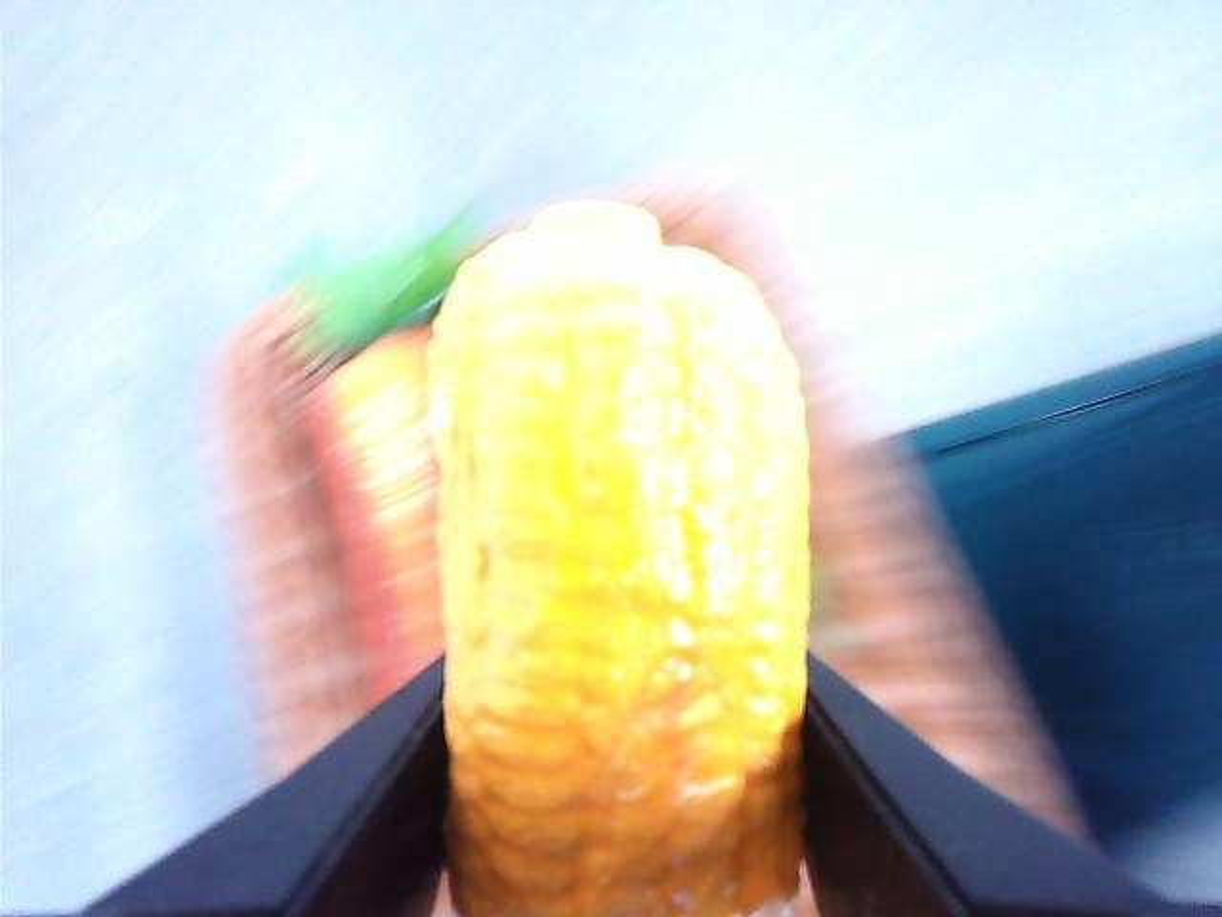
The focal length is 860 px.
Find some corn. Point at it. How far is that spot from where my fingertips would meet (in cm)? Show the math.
Where the fingertips would meet: pixel (632, 667), depth ≈ 12.3 cm
Corn: pixel (617, 400), depth ≈ 8.7 cm
Ahead = object depth - fingertip depth = 8.7 - 12.3 = -3.6 cm
Right of the fingertips ≈ -0.2 cm
Down from the fingertips ≈ -3.6 cm
Distance = √(ahead² + right² + down²) = √((-3.6)² + (-0.2)² + (-3.6)²) = 5.1 cm
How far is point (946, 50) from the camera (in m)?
0.420
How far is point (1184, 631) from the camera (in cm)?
31.9
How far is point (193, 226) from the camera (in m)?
0.401
